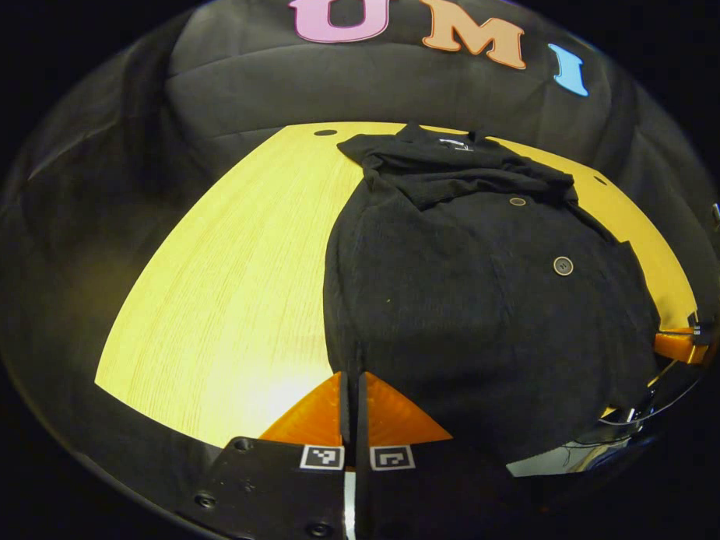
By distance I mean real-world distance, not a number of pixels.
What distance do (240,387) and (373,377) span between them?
83 millimetres

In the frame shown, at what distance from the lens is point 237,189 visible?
0.967ft

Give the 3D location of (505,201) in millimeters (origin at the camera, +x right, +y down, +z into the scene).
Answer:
(177, -96, 252)

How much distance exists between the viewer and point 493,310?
0.507ft

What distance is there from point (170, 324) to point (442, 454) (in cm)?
20.4

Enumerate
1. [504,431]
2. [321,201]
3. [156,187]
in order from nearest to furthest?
[504,431] → [321,201] → [156,187]

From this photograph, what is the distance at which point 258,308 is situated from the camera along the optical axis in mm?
166

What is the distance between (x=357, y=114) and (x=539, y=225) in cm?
59.2

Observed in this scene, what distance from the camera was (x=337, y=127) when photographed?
503mm

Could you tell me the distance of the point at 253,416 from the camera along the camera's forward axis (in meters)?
0.112

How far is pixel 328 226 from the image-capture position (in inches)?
9.09

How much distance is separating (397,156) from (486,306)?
22.4cm

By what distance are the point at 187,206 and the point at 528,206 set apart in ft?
2.888

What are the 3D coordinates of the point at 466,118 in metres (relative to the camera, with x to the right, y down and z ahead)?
(0.318, -0.514, 0.551)

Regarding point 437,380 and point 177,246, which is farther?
point 177,246

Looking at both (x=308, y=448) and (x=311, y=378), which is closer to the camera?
(x=308, y=448)

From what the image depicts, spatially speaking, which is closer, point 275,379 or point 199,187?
point 275,379

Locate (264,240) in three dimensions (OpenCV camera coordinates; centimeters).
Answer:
(-8.9, -3.1, 21.6)

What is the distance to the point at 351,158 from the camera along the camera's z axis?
345 millimetres

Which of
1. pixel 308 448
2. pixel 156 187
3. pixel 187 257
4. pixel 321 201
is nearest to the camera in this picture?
pixel 308 448

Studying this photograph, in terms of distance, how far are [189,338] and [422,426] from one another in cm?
16.6

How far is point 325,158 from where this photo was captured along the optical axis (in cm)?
35.5

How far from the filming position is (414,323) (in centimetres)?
15.2
